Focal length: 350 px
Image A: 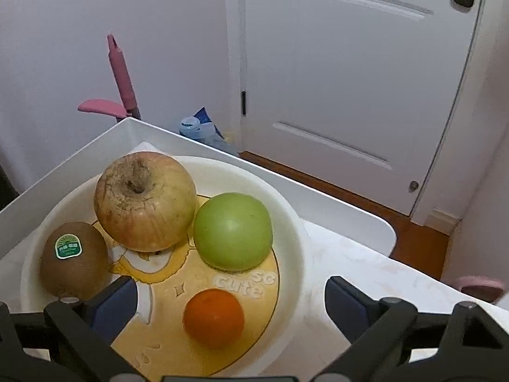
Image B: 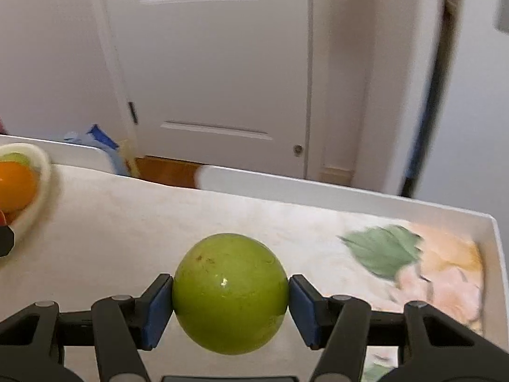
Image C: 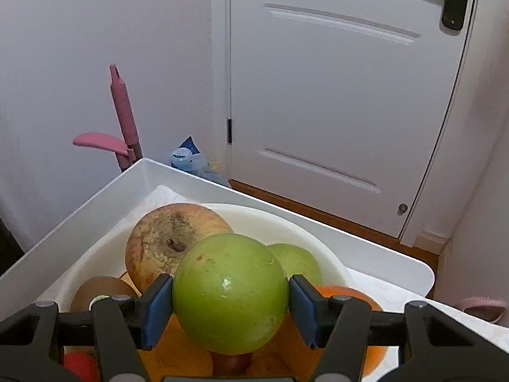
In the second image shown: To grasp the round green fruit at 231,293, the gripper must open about 43 mm.
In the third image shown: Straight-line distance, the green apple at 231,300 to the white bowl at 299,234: 141 mm.
